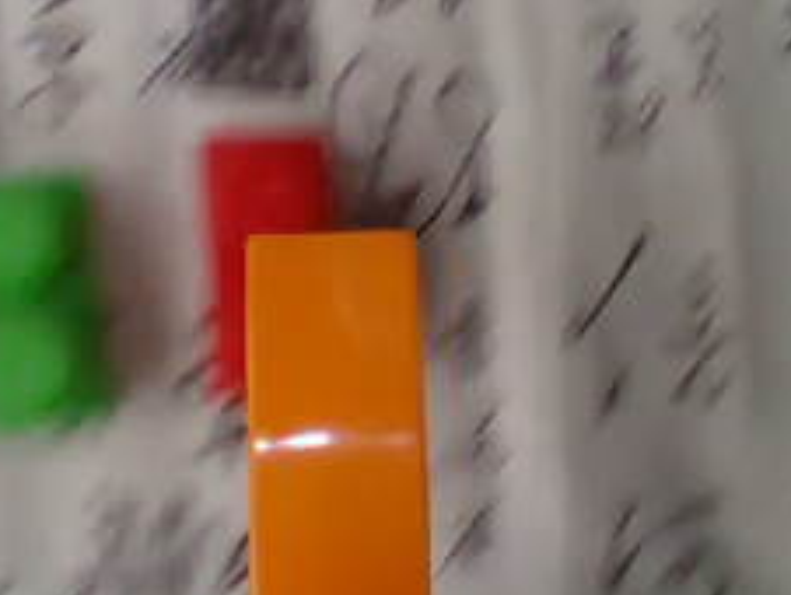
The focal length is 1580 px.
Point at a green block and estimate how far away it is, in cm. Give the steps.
Pixel: (22, 260)
Edges: (12, 181), (44, 427)
Span in pixels = √((44 - 12)² + (427 - 181)²) = 248 px
Real span ≈ 5.8 cm
Distance from the camera = focal length · real span / span in pixels = 1580 · 5.8 / 248 = 37.0 cm
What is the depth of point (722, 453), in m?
0.413
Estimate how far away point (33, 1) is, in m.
0.403
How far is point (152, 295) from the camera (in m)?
0.404
